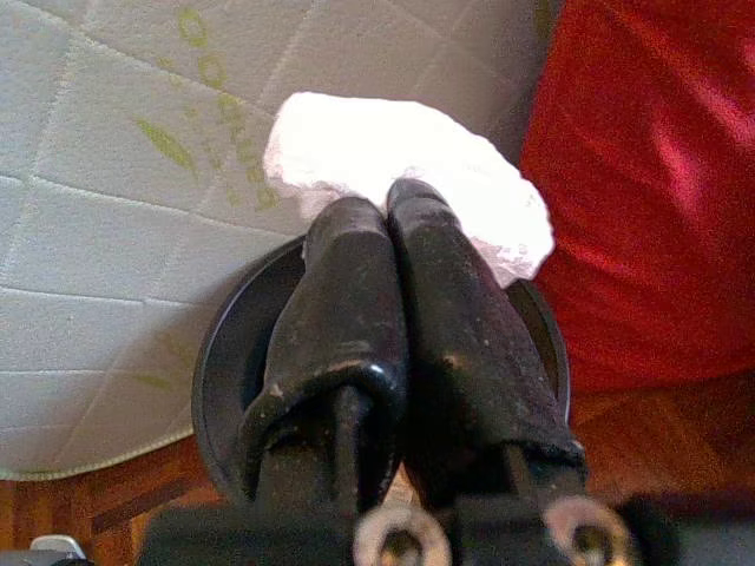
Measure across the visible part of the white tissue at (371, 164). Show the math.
True span ≈ 7.1 cm
Endpoints: (271, 131), (549, 224)
Span in pixels = √((549 - 271)² + (224 - 131)²) = 293 px
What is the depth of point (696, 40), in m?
0.249
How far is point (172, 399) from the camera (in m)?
0.558
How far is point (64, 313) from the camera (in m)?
0.409
